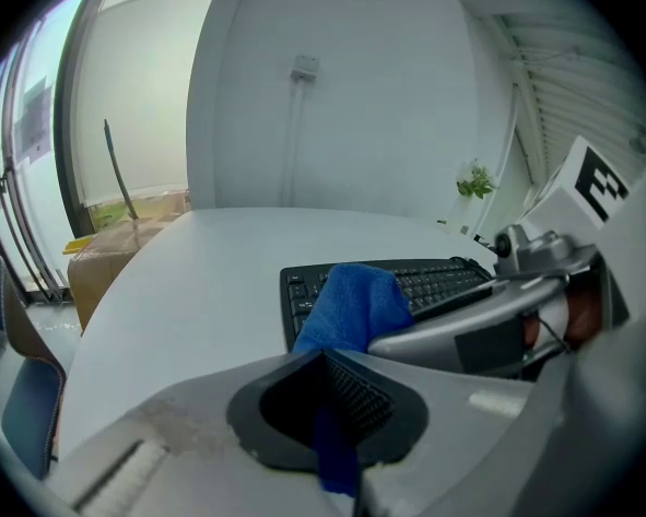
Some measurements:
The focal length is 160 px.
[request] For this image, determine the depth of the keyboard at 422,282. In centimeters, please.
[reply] It's about 21.2cm away.
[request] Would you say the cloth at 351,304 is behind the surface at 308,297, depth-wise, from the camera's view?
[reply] nope
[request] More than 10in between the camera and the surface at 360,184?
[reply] yep
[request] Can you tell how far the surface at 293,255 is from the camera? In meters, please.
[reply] Approximately 0.271m.
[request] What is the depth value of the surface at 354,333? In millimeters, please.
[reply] Close to 109mm.
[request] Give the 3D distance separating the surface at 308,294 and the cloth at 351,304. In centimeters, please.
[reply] 5.9cm or so.
